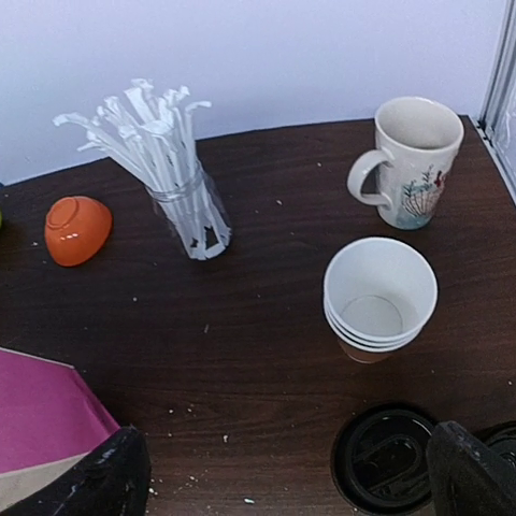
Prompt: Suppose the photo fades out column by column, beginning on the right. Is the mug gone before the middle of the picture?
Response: yes

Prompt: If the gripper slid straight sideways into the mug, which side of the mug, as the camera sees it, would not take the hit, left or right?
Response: right

